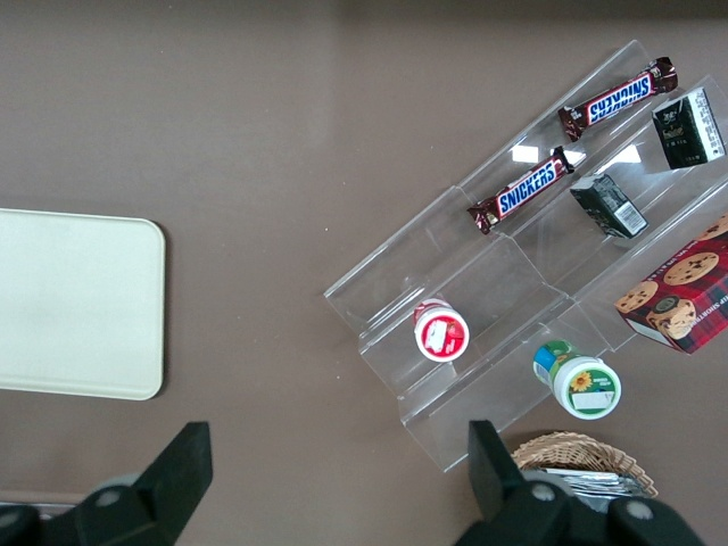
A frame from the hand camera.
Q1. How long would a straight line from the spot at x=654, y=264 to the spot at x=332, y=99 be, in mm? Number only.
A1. 417

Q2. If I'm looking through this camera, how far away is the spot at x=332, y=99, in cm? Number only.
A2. 58

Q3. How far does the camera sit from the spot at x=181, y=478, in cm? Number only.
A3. 12

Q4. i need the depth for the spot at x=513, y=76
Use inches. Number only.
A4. 22

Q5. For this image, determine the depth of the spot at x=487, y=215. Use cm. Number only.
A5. 53

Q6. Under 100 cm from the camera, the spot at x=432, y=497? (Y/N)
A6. Y

